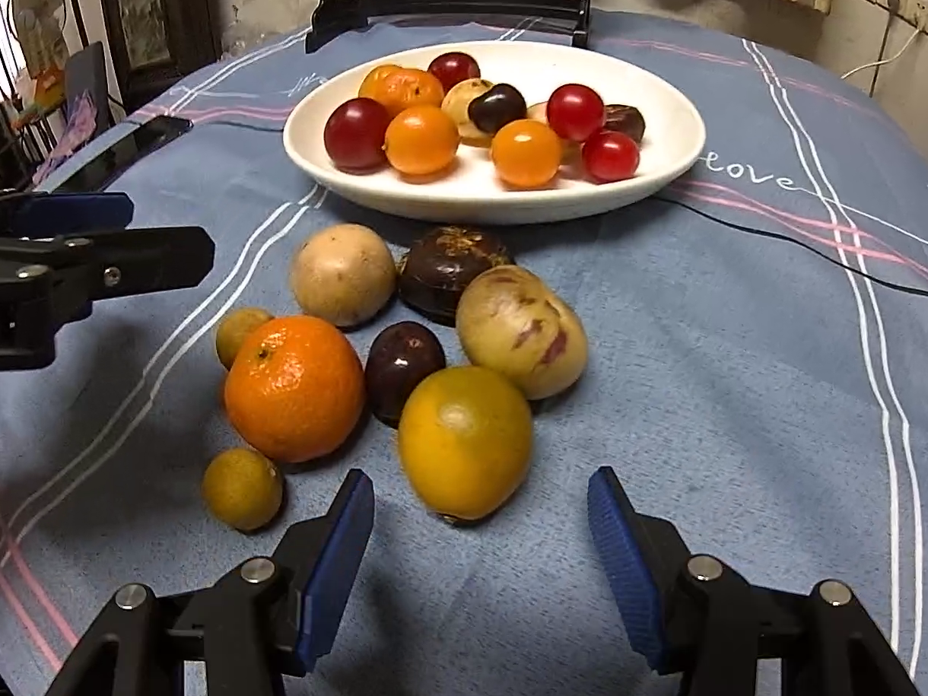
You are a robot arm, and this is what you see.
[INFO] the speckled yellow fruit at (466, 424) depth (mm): 117
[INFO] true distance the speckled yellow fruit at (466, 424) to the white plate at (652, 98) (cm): 28.1
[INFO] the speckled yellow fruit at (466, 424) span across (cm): 3.5
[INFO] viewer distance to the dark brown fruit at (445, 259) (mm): 170
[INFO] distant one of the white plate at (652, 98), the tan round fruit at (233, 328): white plate
